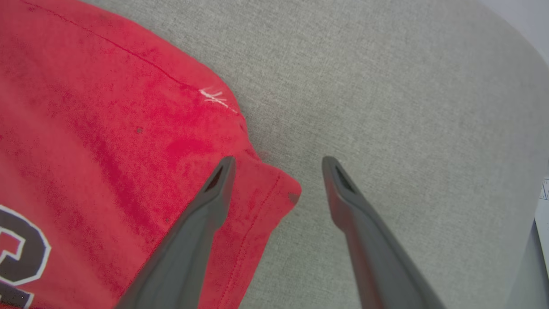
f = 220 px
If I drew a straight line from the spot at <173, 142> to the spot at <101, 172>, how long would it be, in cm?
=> 4.9
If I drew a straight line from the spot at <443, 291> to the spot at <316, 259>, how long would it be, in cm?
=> 13.0
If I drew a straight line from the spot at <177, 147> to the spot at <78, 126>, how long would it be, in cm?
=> 6.3
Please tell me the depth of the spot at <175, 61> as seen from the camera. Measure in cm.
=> 14.0
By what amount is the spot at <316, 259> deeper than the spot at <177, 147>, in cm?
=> 2.3
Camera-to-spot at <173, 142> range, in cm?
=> 14.4
